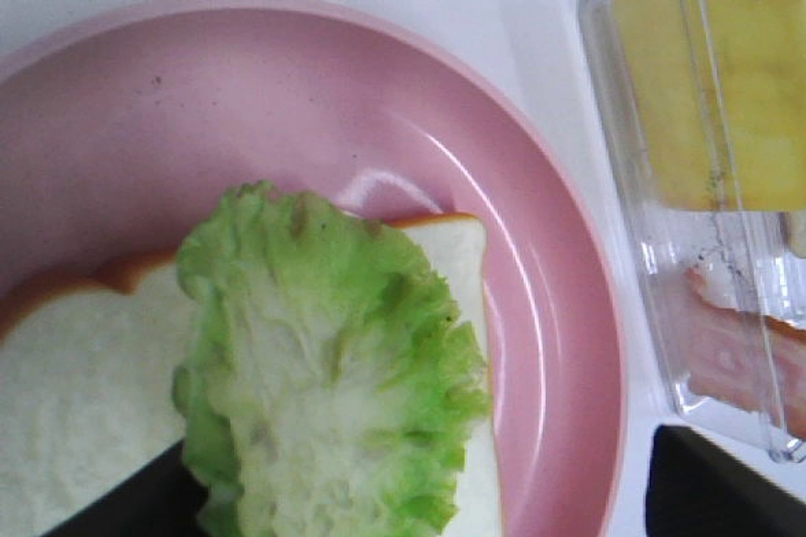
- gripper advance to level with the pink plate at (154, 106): 6.4 cm
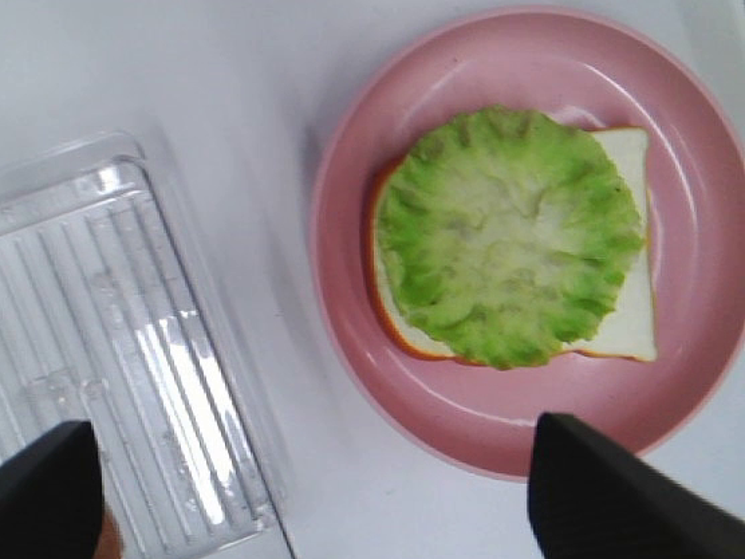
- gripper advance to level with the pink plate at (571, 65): 22.4 cm
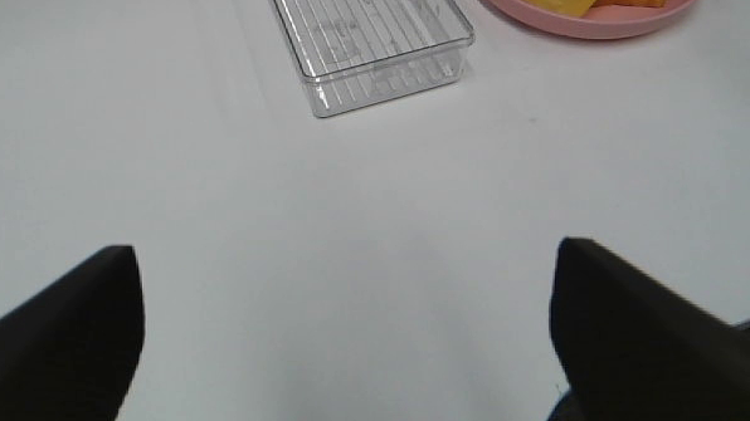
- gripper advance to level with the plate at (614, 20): 38.7 cm
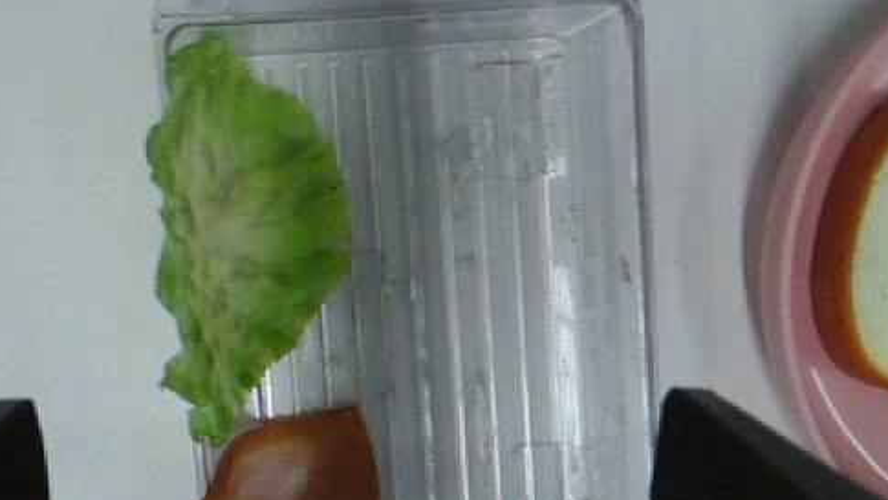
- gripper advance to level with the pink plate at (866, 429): 16.1 cm
